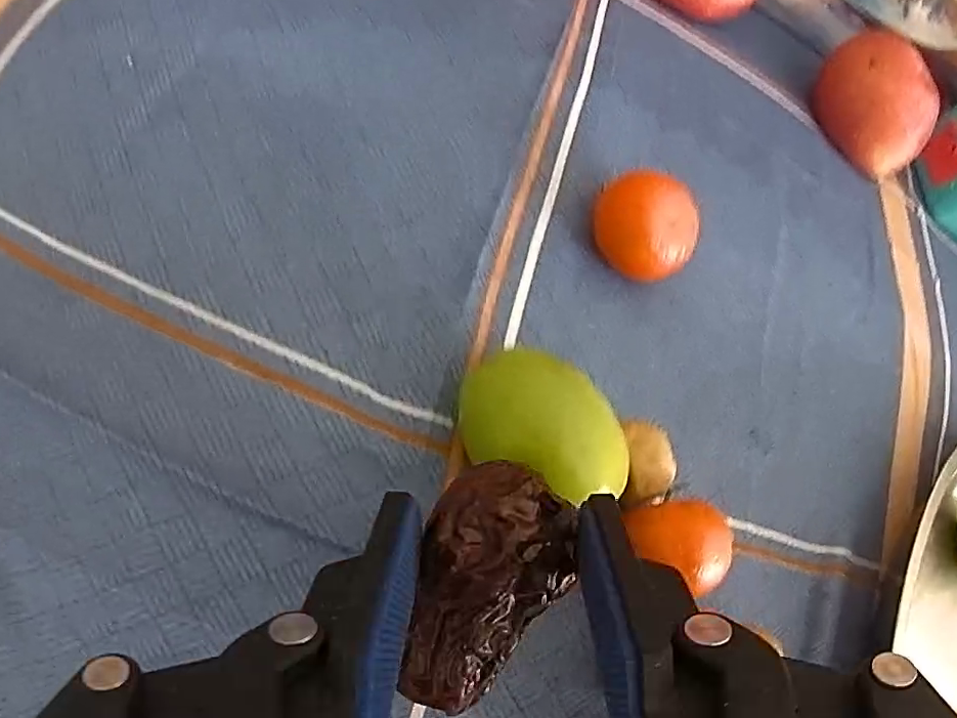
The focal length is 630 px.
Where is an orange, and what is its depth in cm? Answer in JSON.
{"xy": [647, 222], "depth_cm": 18.7}
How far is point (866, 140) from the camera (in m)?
0.27
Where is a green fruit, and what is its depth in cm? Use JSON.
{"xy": [528, 408], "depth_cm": 14.7}
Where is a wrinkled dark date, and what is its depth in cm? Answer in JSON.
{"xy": [499, 542], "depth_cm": 11.2}
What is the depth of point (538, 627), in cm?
16.0
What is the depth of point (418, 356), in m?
0.17
